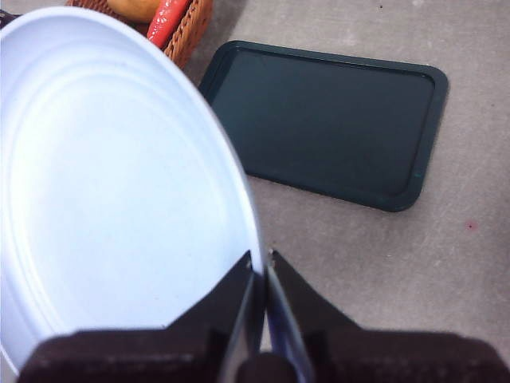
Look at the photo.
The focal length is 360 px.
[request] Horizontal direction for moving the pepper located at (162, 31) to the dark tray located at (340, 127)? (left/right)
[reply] Right.
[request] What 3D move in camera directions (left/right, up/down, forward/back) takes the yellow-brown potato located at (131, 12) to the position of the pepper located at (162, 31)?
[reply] Right by 1.8 in, down by 1.4 in and back by 1.1 in.
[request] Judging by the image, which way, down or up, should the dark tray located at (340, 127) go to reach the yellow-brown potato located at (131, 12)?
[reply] Up.
